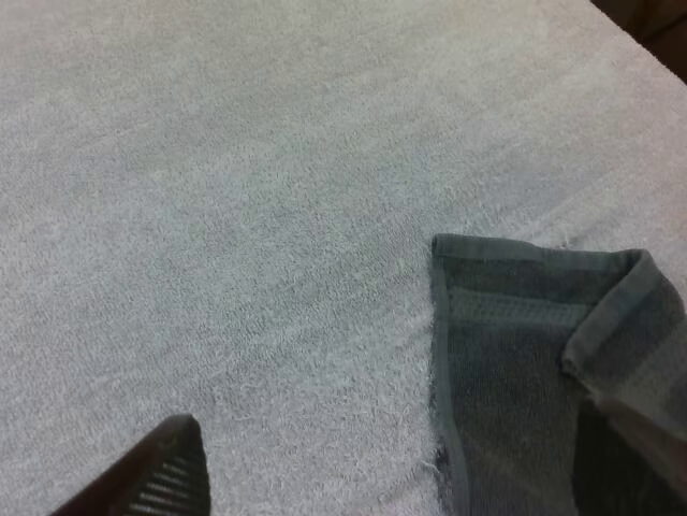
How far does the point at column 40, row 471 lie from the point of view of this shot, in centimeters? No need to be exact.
35 centimeters
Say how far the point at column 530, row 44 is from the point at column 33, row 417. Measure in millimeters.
497 millimeters
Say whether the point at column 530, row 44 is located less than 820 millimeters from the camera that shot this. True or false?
True
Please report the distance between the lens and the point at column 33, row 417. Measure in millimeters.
359 millimeters
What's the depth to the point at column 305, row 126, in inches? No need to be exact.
20 inches
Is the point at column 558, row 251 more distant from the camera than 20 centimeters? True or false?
True
